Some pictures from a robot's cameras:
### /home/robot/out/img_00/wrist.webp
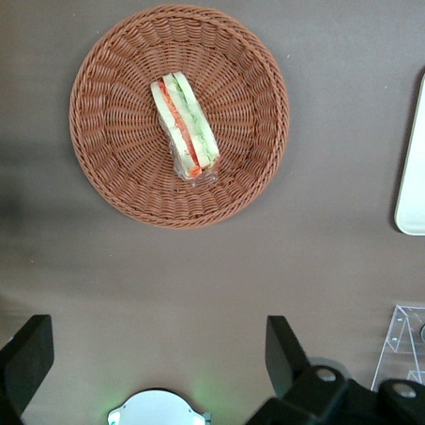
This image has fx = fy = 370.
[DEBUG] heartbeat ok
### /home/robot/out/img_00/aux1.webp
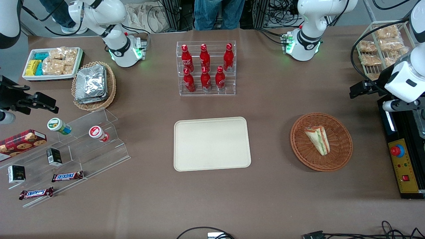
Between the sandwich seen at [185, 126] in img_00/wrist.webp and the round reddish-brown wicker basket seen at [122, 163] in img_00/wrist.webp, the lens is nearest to the sandwich.
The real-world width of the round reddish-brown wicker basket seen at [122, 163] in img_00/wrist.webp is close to twenty-nine centimetres.
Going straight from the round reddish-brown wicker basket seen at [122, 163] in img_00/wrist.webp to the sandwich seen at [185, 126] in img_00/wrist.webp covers fourteen centimetres.
